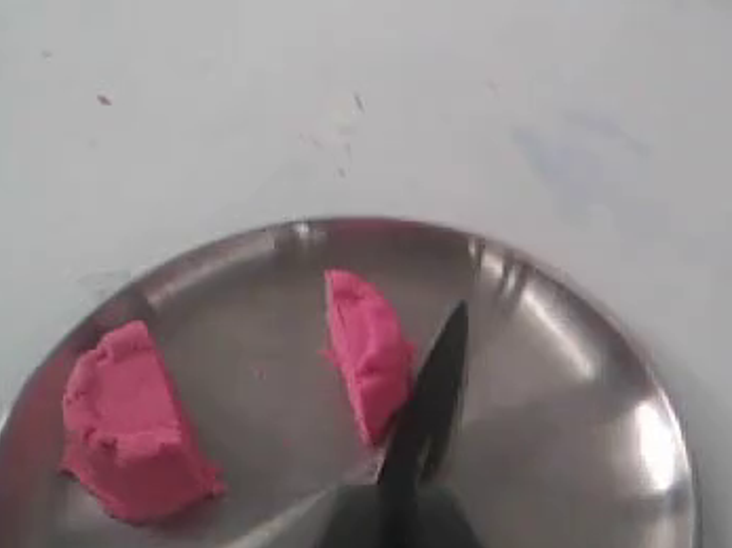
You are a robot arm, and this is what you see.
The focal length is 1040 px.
1. 70 cm: is the point at <359, 443> farther than that from the camera?
a: Yes
b: No
b
2. Which one is more distant from the lens: the point at <140, 5> or the point at <368, 173>?
a: the point at <140, 5>
b: the point at <368, 173>
a
3. How far into the scene is the point at <608, 471>, counting from the camera?
a: 20.7 cm
b: 38.2 cm
b
4. Give me the depth of the point at <711, 546>.
a: 81.9 cm
b: 54.9 cm
c: 36.8 cm
d: 122.2 cm
c
5. Estimate depth: the point at <566, 285>.
a: 85.1 cm
b: 43.9 cm
b
6. Can you tell how far the point at <311, 298> is from the camera?
a: 15.7 cm
b: 44.8 cm
c: 26.5 cm
d: 75.7 cm
b
7. How far are the point at <311, 298> and the point at <359, 443> from each other?
a: 7.8 cm
b: 2.0 cm
c: 4.0 cm
a
